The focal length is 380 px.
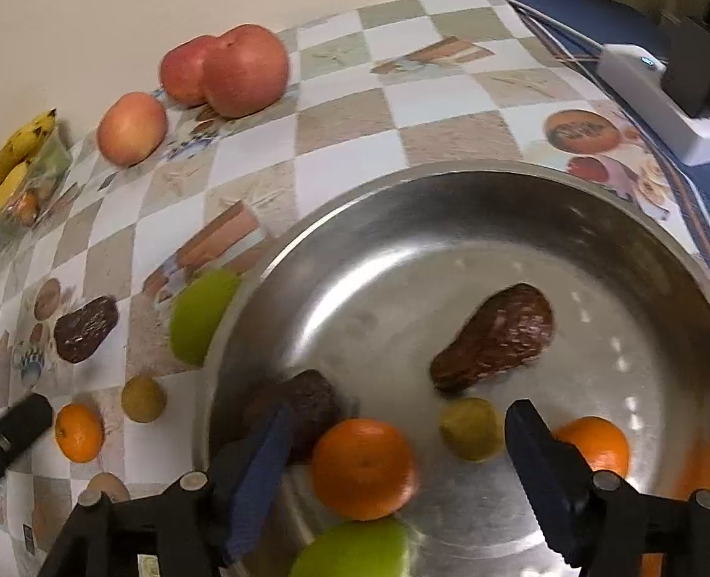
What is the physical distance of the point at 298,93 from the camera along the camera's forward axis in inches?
11.19

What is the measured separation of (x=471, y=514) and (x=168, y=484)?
15.4 centimetres

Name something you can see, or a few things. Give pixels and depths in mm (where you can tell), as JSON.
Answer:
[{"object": "avocado", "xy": [85, 329], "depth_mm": 204}, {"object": "tangerine", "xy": [79, 432]}, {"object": "bowl", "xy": [522, 187], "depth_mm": 160}, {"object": "green mango", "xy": [202, 316], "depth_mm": 165}]

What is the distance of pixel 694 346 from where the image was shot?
0.113 m

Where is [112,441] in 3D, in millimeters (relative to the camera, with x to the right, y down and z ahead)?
(-154, 91, 186)

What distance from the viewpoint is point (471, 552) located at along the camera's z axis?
0.121 meters

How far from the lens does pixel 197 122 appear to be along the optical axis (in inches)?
12.31

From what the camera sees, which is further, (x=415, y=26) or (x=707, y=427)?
(x=415, y=26)

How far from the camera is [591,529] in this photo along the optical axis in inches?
2.17

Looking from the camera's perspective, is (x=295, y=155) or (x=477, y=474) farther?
(x=295, y=155)

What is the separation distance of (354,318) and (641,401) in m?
0.140

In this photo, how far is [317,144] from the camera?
0.232 meters

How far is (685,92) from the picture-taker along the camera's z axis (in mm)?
149

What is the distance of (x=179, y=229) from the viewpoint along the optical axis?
23.6 cm

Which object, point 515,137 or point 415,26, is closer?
point 515,137

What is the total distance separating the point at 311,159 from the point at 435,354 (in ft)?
0.465

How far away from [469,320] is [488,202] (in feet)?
0.205

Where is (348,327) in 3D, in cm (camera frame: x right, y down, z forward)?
(-0.3, 1.8, 17.7)
